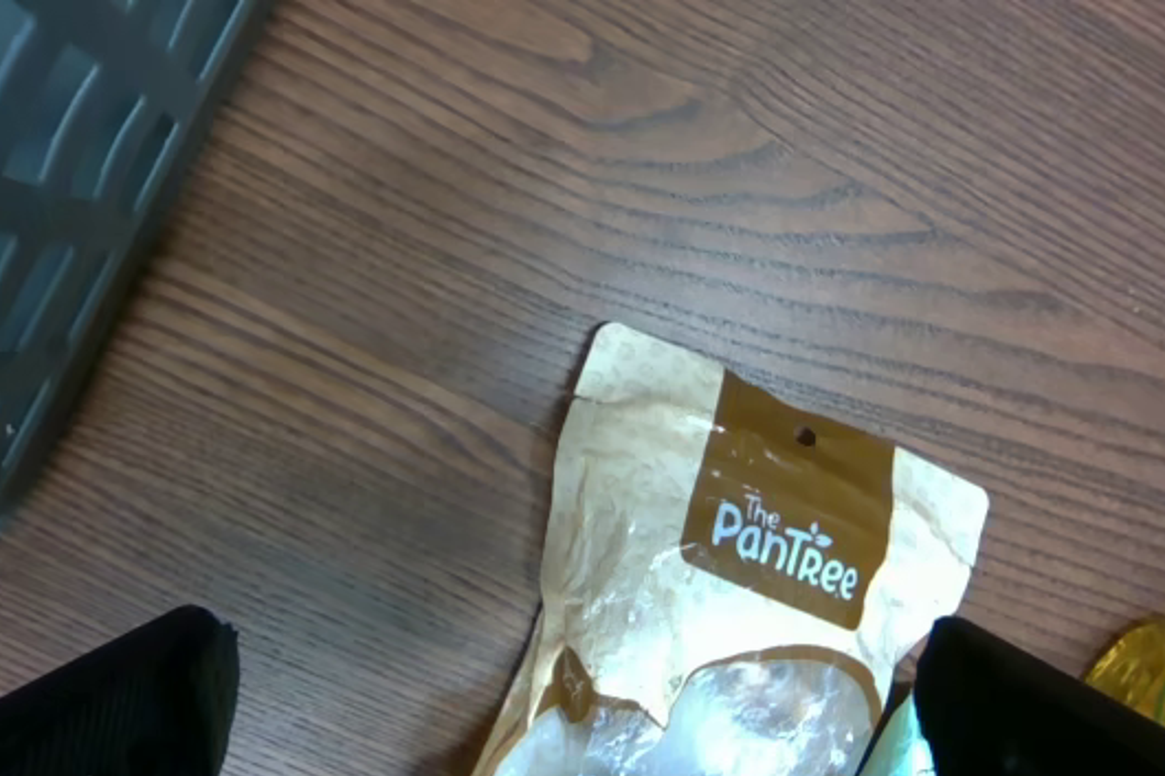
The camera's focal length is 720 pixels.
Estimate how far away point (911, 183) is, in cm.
24.2
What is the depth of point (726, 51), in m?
0.232
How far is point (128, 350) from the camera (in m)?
0.223
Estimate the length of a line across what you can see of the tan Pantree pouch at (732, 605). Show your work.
True size ≈ 12.3 cm
Edges: (545, 556), (904, 651)
Size in the image = √((904 − 545)² + (651 − 556)²) = 371 px
